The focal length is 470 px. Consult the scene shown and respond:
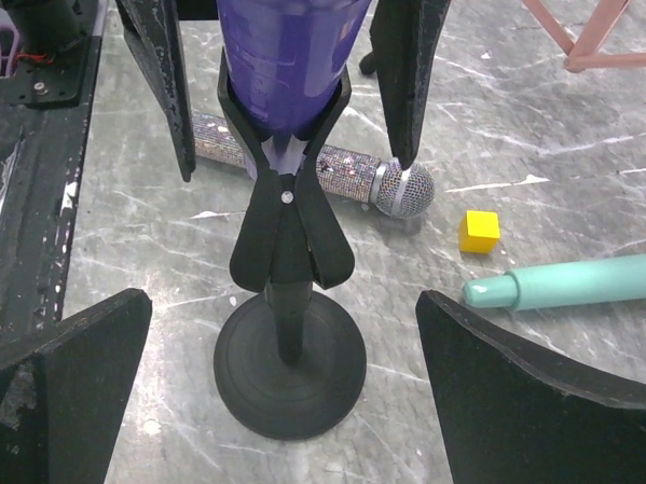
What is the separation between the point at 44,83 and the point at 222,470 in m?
0.428

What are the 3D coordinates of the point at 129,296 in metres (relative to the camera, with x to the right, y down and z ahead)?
(-0.057, 0.016, 0.134)

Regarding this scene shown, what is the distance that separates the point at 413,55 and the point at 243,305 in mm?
247

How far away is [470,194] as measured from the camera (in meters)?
0.432

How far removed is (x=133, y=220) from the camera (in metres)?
0.402

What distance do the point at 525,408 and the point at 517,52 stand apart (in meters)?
0.555

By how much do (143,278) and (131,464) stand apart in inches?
5.47

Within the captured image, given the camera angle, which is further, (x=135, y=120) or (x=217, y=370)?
(x=135, y=120)

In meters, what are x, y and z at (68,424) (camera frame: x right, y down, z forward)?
(-0.055, 0.039, 0.097)

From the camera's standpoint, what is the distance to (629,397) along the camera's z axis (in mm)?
69

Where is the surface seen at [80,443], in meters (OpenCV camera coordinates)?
(-0.055, 0.046, 0.102)

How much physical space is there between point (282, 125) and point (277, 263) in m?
0.043

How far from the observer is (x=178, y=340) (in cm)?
34.7

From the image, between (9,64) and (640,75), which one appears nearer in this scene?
(9,64)

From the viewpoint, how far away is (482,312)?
371mm

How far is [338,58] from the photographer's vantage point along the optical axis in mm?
111

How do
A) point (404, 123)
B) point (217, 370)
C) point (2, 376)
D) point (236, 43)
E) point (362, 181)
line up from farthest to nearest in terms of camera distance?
point (362, 181), point (217, 370), point (404, 123), point (236, 43), point (2, 376)

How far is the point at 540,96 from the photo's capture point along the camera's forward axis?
0.506 metres

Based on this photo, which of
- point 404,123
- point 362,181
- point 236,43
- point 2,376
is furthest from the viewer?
point 362,181

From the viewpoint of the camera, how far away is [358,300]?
0.372 m

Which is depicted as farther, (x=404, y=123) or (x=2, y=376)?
(x=404, y=123)

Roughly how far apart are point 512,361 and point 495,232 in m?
0.309

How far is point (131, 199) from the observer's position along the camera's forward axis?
41.4 cm
